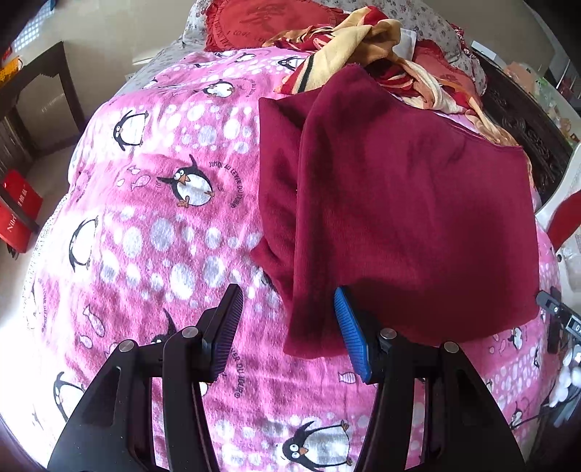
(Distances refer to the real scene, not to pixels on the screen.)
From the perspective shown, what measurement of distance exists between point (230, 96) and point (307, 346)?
245mm

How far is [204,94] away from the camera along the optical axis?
200mm

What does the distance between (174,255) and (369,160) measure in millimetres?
168

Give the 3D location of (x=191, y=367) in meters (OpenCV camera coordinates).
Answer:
(-0.031, 0.042, 0.059)

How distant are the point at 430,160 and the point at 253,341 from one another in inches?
8.73

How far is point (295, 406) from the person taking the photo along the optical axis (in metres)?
0.12

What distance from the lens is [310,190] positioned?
0.14 m

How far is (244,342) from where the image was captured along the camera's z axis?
13.5 cm

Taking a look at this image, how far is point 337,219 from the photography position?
14.7cm

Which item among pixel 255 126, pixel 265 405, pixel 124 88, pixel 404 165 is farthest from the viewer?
pixel 124 88

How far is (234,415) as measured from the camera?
112 millimetres

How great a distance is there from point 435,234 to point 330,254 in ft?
0.33

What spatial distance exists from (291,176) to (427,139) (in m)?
0.15

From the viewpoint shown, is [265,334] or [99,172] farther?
[99,172]

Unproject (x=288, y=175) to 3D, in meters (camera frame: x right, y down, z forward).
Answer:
(0.000, -0.046, 0.161)

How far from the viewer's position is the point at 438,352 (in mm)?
64

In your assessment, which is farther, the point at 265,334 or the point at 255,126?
the point at 255,126

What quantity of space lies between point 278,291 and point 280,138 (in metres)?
0.12

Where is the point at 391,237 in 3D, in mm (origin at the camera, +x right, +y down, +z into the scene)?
(77, 0, 154)

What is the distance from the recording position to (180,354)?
61mm

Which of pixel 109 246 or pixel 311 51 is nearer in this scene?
pixel 109 246

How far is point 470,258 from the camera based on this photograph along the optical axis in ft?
0.48

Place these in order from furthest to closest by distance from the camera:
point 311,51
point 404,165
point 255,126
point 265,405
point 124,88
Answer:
point 124,88, point 311,51, point 255,126, point 404,165, point 265,405
